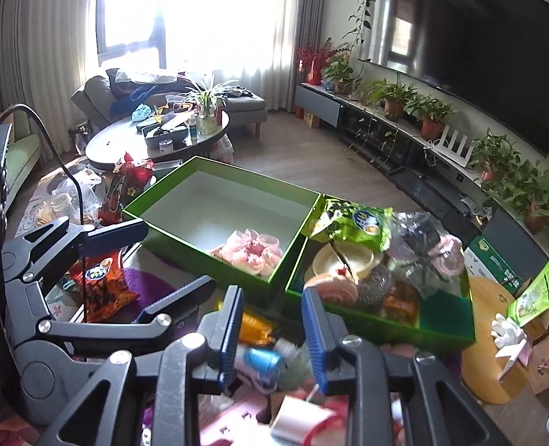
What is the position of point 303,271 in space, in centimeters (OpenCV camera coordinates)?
(3.8, 6.3, 31.9)

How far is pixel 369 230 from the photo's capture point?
323 millimetres

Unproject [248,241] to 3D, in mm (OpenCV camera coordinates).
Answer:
(-40, 28, 373)

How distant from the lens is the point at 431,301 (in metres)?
0.270

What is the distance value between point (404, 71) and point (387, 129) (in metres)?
0.489

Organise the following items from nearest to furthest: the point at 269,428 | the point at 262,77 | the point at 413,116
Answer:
the point at 269,428 < the point at 413,116 < the point at 262,77

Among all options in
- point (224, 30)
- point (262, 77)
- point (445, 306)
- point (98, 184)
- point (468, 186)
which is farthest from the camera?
point (262, 77)

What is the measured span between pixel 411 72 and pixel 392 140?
553 millimetres

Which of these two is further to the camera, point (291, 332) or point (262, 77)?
point (262, 77)

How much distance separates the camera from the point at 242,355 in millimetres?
232

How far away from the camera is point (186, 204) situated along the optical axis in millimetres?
471

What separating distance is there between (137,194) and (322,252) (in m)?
0.566

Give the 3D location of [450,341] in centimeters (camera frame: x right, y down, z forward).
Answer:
(22.6, 14.9, 23.0)

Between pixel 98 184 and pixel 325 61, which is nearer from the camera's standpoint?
pixel 98 184

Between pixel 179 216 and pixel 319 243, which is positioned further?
pixel 179 216

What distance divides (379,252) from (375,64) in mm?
1912

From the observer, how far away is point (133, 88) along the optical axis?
126.5 centimetres

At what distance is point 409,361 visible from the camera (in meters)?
0.059

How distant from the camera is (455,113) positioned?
1.116m

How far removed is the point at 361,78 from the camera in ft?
5.692

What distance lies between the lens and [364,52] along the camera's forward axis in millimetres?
1604

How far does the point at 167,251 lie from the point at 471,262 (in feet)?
3.895

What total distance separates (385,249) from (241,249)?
0.649 ft
